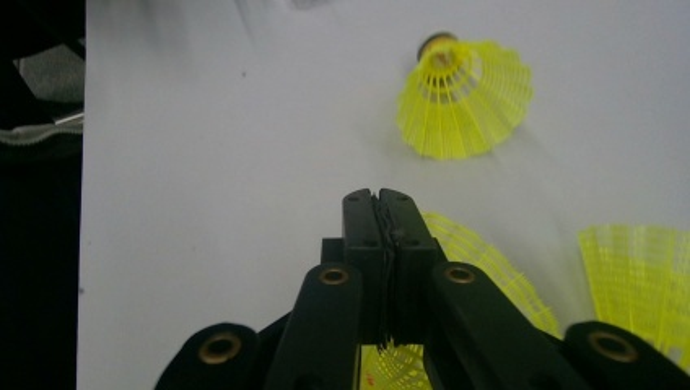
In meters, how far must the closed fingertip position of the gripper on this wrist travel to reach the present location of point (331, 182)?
0.086

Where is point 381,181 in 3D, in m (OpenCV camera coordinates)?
(0.020, -0.008, 0.194)

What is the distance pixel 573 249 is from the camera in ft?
0.550

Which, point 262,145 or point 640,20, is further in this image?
point 640,20

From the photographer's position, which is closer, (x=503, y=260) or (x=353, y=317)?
(x=353, y=317)

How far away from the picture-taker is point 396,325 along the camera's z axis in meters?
0.082

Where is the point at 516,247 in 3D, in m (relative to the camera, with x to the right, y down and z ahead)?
(0.083, 0.026, 0.170)

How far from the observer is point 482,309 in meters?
0.061

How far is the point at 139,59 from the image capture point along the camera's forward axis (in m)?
0.260

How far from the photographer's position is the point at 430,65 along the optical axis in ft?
0.678

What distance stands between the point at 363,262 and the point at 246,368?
37 millimetres

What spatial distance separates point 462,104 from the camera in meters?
0.206

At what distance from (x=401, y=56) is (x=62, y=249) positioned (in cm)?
23.9

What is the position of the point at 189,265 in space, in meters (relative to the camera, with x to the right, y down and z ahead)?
(-0.079, 0.036, 0.180)

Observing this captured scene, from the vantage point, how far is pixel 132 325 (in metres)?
0.169

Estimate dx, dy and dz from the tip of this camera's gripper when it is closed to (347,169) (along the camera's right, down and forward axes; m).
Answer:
(-0.007, -0.021, 0.087)

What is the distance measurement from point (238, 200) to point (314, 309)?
0.145 m

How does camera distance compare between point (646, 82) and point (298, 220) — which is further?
point (646, 82)

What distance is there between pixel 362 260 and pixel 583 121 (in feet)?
0.618

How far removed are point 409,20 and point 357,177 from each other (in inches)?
5.37

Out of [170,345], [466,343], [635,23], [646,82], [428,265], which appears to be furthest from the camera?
[635,23]

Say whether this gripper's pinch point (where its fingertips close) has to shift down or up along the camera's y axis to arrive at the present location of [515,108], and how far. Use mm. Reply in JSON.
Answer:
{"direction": "up", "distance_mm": 52}

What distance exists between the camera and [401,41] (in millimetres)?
245

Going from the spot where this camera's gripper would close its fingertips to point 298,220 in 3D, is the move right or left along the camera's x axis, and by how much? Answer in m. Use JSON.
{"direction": "left", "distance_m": 0.033}

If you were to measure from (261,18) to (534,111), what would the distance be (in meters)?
0.206

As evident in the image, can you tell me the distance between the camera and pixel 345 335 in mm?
56

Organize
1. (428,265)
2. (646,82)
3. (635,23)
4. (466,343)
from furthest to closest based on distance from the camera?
(635,23)
(646,82)
(428,265)
(466,343)
